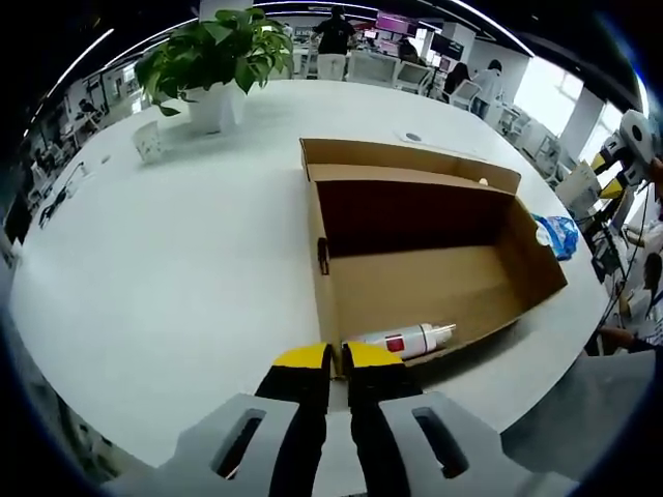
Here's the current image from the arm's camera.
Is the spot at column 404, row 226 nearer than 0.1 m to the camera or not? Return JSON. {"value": false}
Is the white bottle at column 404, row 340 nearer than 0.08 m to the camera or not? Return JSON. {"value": false}
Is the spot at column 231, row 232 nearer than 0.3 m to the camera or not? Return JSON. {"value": true}
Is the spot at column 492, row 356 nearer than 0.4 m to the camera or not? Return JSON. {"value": true}
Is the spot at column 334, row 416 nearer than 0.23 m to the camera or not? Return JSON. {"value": true}
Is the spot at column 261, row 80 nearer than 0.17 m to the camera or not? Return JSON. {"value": false}
